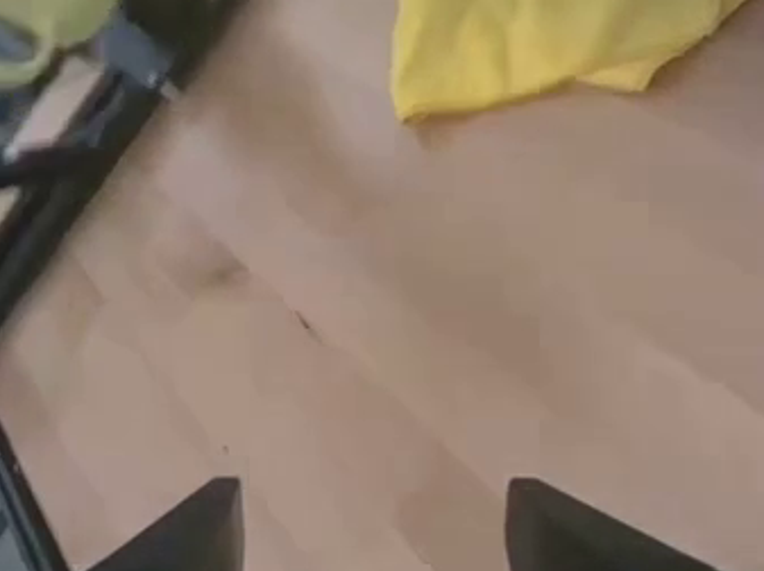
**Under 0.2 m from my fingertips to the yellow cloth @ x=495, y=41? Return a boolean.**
False

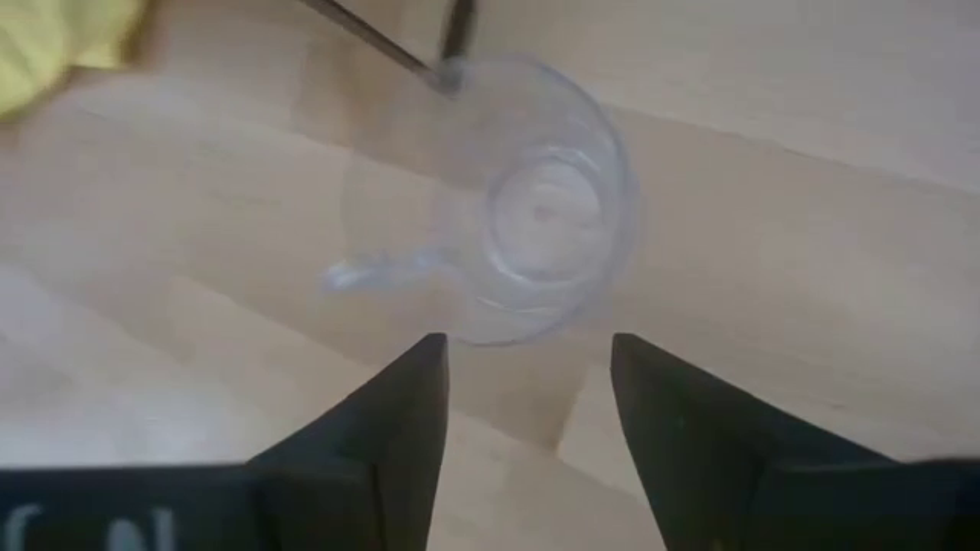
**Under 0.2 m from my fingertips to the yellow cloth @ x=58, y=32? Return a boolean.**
False

